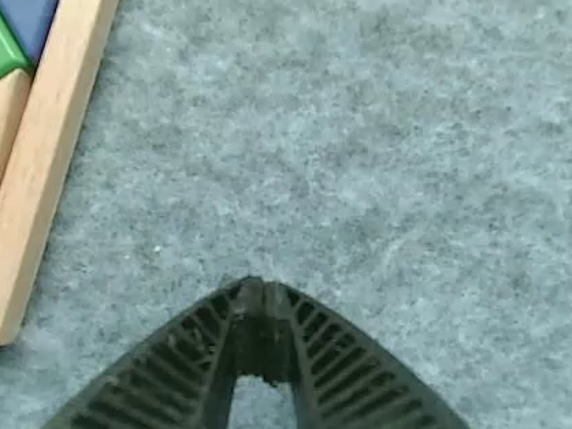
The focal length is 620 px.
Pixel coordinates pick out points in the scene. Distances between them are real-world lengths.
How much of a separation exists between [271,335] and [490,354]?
5.2 centimetres

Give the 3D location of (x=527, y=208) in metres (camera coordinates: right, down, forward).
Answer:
(0.055, -0.001, 0.139)

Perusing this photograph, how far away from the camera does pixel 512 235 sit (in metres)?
0.138

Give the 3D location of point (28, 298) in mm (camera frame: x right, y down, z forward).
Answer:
(-56, 18, 137)

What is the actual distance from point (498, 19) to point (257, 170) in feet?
0.224

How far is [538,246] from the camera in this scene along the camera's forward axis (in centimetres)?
13.8

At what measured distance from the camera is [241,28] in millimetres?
148

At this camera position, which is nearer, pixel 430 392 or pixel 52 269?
pixel 430 392

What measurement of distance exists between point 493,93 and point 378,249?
4.6cm

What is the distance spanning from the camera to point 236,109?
14.5cm

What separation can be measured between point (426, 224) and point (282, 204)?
0.033m

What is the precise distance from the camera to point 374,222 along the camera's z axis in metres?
0.140

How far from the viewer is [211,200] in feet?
0.469

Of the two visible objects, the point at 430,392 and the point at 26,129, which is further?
the point at 26,129

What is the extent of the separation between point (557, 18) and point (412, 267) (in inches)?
2.73

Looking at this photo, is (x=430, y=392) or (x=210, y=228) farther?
(x=210, y=228)

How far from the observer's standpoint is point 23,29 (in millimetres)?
142

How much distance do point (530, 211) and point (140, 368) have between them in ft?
0.299

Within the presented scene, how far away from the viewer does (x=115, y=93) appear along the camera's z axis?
0.485 feet

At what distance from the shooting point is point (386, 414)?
90 mm

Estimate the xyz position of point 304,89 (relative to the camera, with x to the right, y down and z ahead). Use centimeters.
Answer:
(0.4, -3.0, 14.5)
